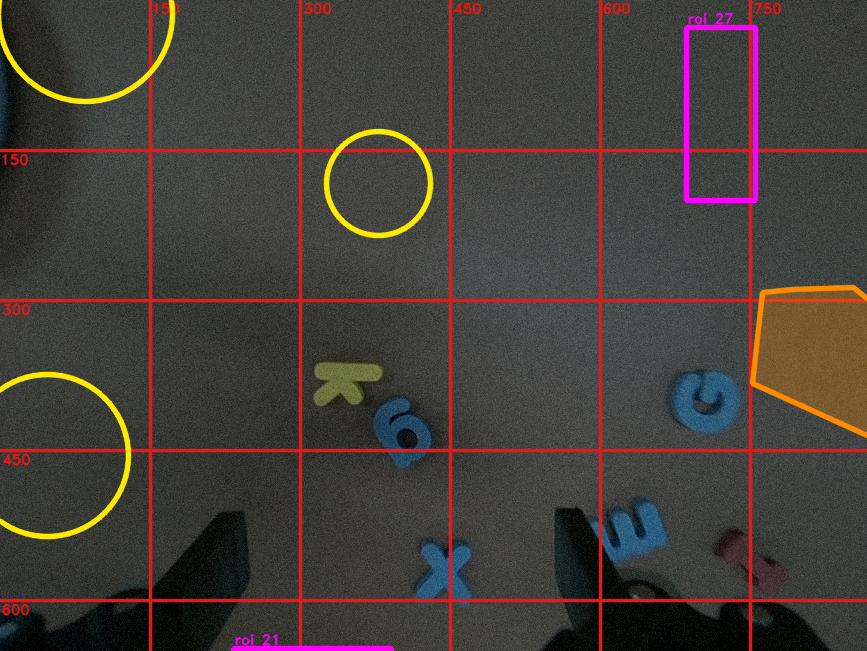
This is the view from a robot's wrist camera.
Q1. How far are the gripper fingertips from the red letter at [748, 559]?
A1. approximately 8.1 inches

